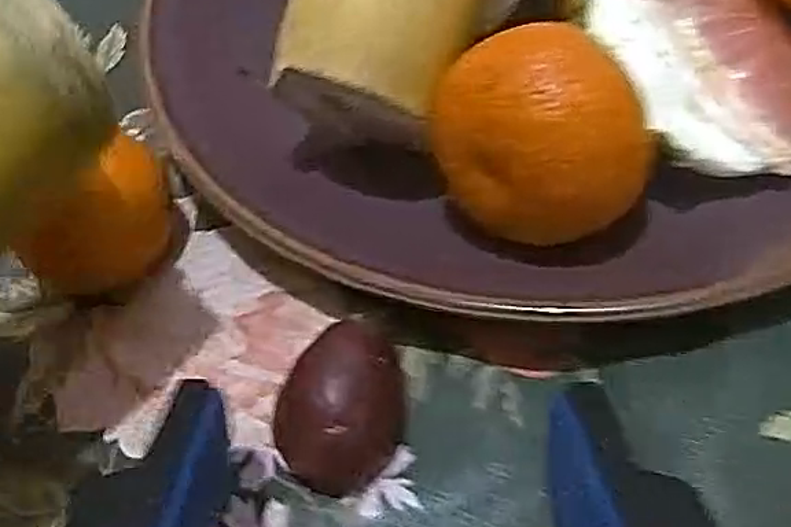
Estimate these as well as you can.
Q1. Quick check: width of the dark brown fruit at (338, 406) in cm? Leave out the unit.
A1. 2.1

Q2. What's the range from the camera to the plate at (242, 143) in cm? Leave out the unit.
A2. 17.0

